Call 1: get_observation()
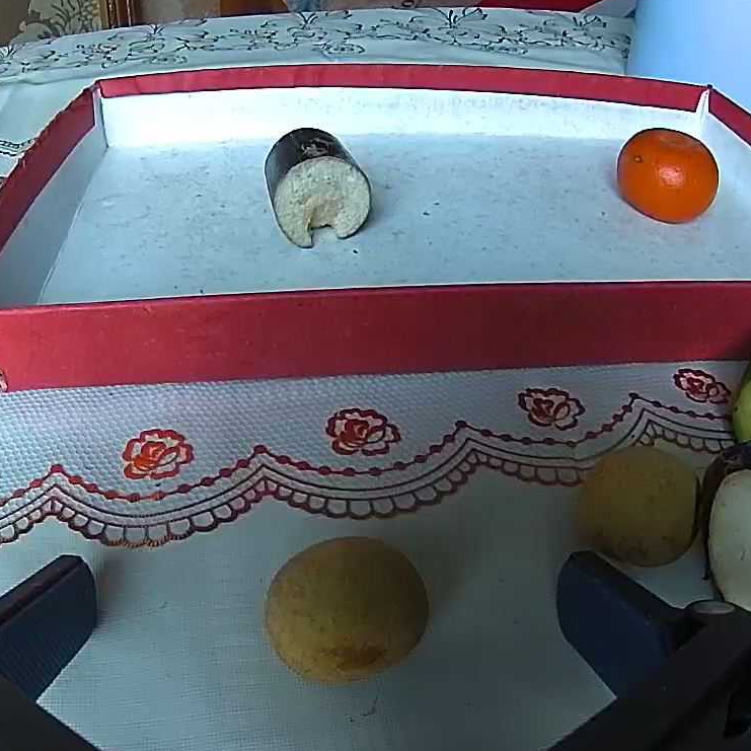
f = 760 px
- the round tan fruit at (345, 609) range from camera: 13.3 centimetres.
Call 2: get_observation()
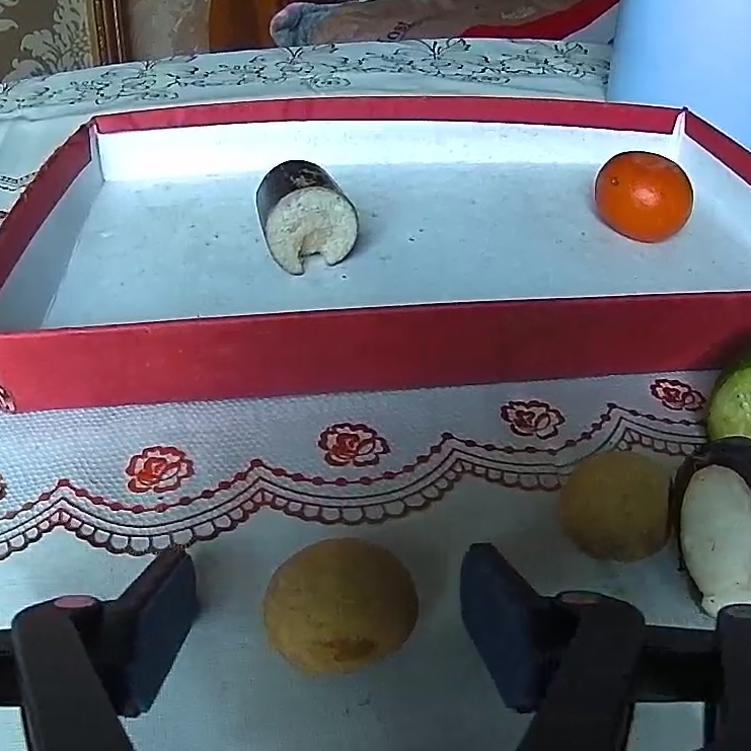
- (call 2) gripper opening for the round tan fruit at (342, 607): 3.2 centimetres.
